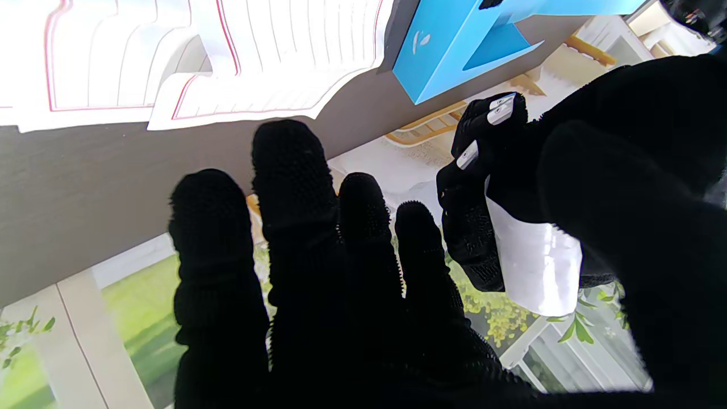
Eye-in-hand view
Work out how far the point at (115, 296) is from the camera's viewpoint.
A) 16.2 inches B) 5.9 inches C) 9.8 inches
A
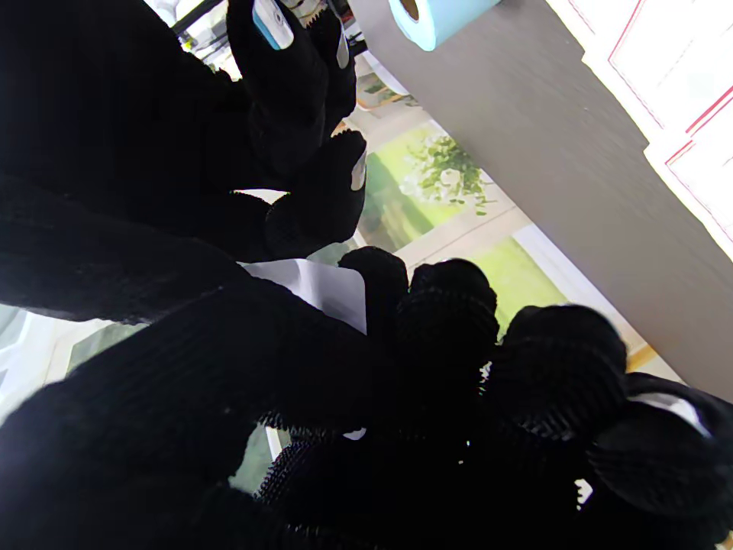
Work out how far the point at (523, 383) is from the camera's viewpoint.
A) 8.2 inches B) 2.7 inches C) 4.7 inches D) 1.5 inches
B
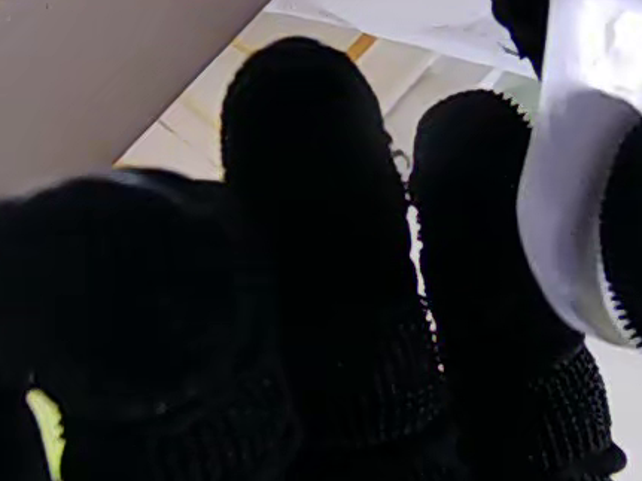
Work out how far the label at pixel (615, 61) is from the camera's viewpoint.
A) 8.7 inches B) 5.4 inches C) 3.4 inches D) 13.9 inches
C
